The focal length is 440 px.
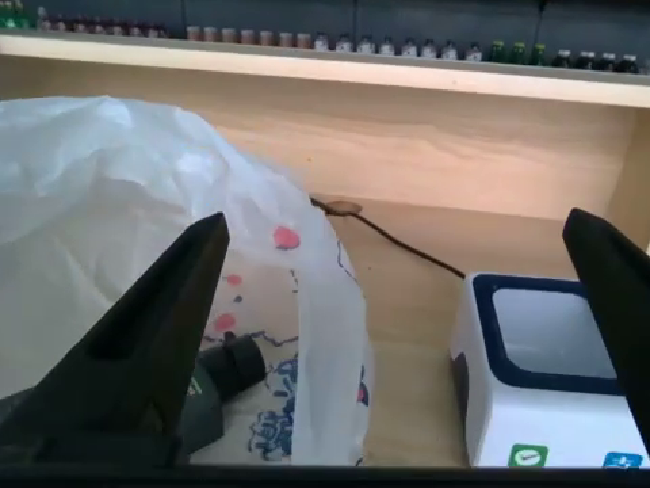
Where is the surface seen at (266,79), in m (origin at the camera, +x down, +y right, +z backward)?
(-0.188, -0.066, -0.511)

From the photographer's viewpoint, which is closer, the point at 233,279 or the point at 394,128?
the point at 233,279

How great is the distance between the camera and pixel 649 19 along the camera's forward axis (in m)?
1.514

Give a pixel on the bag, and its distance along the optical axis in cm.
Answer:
[84, 244], 32.1 cm

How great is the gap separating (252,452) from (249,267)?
0.148 metres

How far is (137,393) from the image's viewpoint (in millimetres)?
76

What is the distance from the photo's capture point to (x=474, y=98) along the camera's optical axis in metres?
0.467

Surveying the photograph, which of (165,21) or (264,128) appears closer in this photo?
(264,128)

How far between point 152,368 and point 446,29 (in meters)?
1.804

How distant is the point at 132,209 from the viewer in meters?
0.306

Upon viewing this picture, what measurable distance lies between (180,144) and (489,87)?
29.6cm

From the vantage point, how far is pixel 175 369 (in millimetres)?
92

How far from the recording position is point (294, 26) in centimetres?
169.3

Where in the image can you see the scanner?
(551,373)

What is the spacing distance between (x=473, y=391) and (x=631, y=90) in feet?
1.104

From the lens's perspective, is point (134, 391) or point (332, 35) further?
point (332, 35)

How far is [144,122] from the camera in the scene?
0.868ft

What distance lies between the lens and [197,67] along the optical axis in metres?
0.450

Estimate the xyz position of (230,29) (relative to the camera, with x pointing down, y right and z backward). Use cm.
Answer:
(-81.3, -35.1, -170.5)
